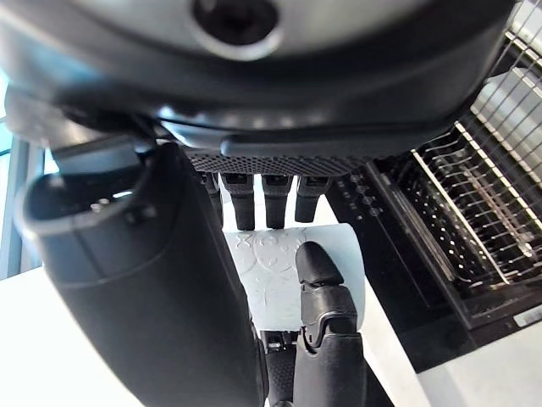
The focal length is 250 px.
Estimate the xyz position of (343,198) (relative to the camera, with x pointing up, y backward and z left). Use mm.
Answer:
(23, -461, -133)

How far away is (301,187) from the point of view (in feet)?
0.476

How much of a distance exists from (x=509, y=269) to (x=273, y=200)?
456 mm

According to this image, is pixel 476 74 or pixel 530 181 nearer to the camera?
pixel 476 74

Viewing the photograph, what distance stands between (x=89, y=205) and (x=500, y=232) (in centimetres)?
56.6

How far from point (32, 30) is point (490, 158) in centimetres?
62.4

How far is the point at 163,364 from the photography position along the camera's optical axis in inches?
2.53

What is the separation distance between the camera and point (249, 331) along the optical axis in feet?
0.298

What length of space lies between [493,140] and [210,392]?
0.624 metres

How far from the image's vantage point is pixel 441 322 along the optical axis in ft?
1.161

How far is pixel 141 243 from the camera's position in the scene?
49 millimetres

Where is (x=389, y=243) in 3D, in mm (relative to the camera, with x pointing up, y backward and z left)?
(-52, -415, -196)

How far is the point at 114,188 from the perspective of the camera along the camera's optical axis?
5.1cm

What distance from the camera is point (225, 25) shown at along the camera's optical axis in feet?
0.127

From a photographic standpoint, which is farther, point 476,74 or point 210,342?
point 210,342

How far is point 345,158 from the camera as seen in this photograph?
74 millimetres

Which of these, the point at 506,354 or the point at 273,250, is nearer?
the point at 273,250
